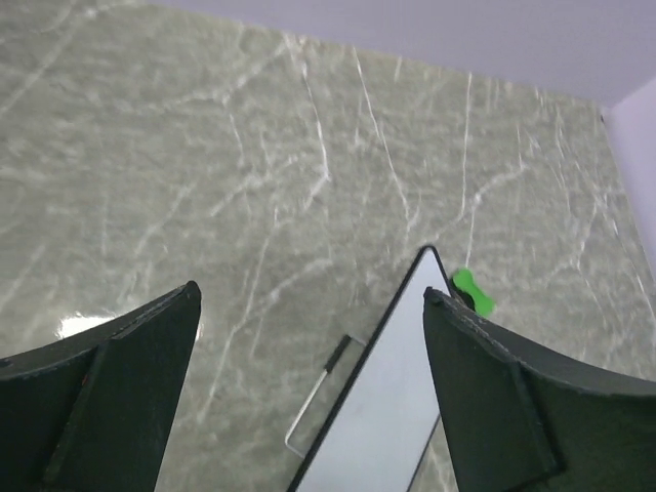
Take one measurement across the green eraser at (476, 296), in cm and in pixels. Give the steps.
True size ≈ 7.6 cm
Endpoints: (457, 271), (490, 313)
Size in pixels = sqrt((490 - 457)^2 + (313 - 271)^2) = 53 px
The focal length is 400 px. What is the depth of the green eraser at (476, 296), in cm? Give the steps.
Distance = focal length * true size / size in pixels = 400 * 7.6 / 53 = 57.4 cm
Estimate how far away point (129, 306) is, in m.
0.450
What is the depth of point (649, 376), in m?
0.656
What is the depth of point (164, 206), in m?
0.499
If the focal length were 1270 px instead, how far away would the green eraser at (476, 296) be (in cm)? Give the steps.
Distance = focal length * true size / size in pixels = 1270 * 7.6 / 53 = 182.1 cm
